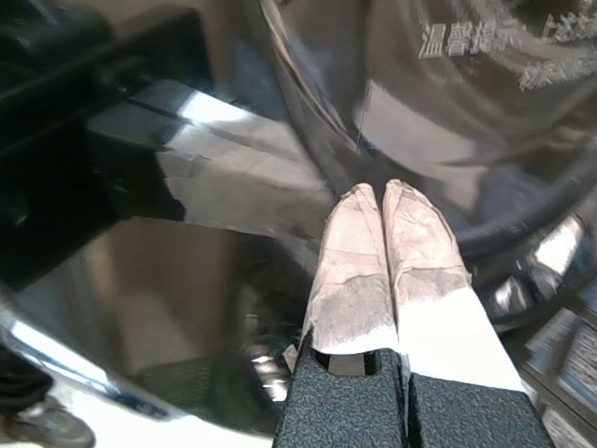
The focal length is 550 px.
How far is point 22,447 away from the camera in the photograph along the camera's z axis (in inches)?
65.32

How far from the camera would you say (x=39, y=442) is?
1.64 m

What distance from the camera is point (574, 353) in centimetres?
59.0

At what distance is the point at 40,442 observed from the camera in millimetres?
1639
